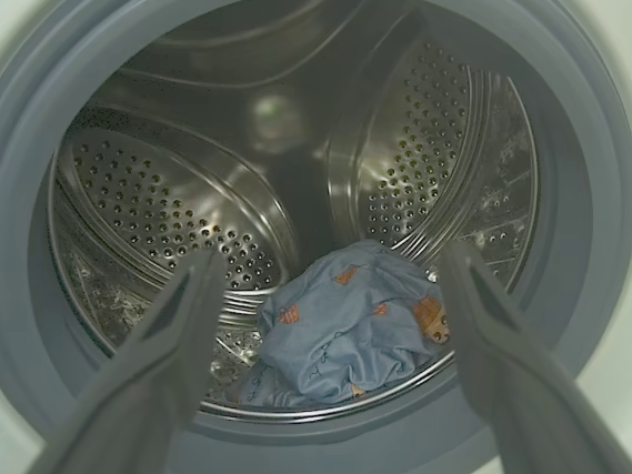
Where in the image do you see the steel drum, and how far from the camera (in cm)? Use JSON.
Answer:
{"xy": [274, 129], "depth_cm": 57.2}

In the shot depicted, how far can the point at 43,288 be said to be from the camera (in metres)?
0.257

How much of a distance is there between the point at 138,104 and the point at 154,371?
471mm

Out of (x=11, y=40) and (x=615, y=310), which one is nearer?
(x=11, y=40)

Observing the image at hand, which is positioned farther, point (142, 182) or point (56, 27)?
point (142, 182)

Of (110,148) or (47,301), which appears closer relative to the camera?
(47,301)

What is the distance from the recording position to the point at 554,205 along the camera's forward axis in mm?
289

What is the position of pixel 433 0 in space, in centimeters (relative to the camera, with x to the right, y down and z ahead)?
(4.6, -9.2, 20.0)

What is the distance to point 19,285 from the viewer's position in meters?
0.238

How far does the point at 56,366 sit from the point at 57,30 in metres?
0.155

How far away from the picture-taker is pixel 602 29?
218 mm

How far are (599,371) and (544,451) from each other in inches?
11.56

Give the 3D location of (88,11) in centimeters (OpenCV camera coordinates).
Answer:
(-8.1, -8.0, 18.8)

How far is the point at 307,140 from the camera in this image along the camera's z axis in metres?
0.584

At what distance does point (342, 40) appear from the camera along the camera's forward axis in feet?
1.713

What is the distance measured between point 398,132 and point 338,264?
20.4cm

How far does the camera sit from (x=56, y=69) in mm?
197

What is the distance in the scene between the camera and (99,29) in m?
0.191
